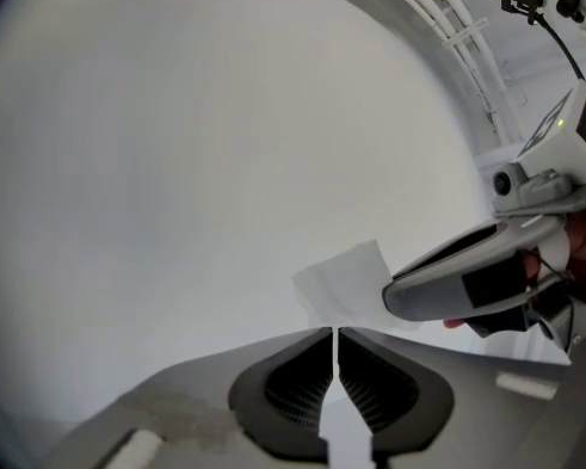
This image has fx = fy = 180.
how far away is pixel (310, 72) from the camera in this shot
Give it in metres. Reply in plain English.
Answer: The distance between the lens and pixel (310, 72) is 0.414 metres.
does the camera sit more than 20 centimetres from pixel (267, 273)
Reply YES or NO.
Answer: YES.
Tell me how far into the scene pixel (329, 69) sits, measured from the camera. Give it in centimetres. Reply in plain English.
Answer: The depth of pixel (329, 69) is 44.2 centimetres.
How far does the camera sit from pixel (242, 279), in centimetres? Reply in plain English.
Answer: Pixel (242, 279) sits 31.8 centimetres from the camera.
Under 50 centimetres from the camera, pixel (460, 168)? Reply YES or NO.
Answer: NO.
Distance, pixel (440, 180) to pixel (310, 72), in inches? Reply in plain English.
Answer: Pixel (440, 180) and pixel (310, 72) sit about 28.4 inches from each other.
